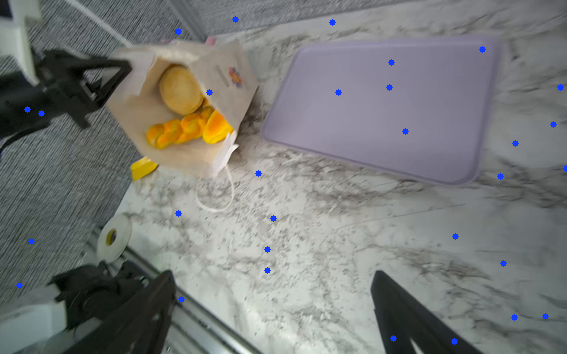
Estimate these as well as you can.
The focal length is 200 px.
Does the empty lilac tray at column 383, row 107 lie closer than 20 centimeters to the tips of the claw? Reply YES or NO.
NO.

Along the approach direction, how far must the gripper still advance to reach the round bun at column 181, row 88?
Roughly 34.7 centimeters.

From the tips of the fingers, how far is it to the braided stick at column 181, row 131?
Roughly 38.7 centimeters.

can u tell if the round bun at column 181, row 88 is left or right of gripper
Left.

